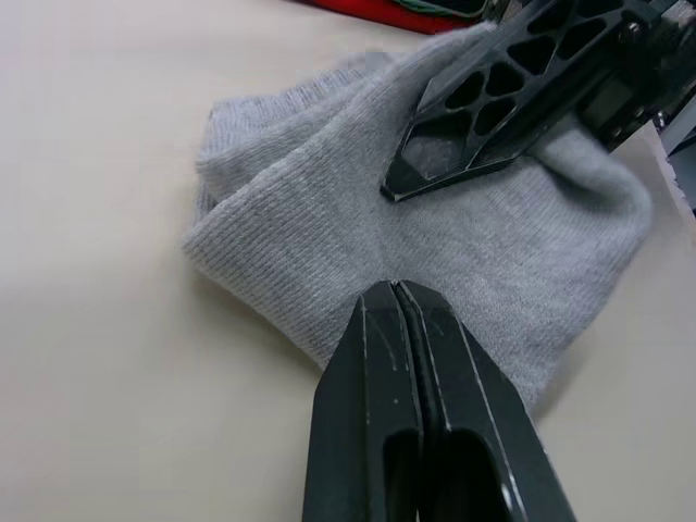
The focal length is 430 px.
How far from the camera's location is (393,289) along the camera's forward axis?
8.4 cm

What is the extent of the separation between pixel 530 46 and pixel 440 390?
9.9cm

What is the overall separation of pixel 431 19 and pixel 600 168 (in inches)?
7.55

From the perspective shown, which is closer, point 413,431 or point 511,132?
point 413,431

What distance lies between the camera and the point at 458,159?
11.3 centimetres

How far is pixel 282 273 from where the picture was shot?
90mm

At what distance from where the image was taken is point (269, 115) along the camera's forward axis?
0.120m

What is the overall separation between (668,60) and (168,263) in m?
0.148

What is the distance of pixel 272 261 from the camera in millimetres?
89

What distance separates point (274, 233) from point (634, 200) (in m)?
0.097

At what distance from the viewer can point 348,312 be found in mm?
93

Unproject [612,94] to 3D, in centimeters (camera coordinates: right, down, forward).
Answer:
(8.0, -5.0, 12.8)

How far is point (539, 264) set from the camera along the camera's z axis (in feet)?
0.350

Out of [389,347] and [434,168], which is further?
[434,168]

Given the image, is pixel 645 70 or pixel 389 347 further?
pixel 645 70

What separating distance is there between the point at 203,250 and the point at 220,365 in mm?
27

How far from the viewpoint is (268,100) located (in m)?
0.128

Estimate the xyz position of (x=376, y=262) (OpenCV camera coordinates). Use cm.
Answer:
(0.7, 0.1, 10.0)

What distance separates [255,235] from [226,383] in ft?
0.112

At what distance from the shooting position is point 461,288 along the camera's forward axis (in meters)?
0.103

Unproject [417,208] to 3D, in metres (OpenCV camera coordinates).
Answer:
(0.018, -0.013, 0.110)
